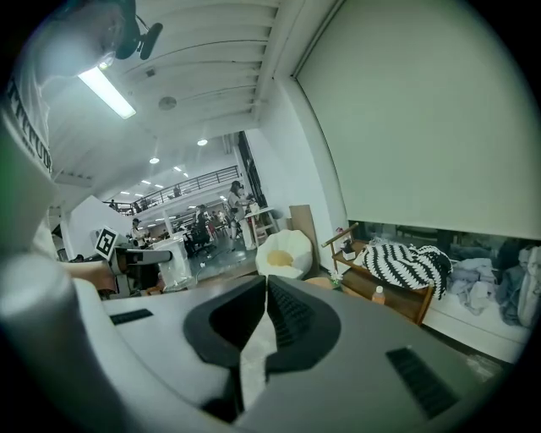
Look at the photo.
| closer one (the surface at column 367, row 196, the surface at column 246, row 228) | the surface at column 367, row 196 |
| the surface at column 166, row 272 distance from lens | 0.23 m |
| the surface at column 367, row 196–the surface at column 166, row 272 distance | 1.36 m |
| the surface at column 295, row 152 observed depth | 1.46 m |
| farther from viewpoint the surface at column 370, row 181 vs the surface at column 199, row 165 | the surface at column 199, row 165 |
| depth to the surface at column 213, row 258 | 2.84 m |
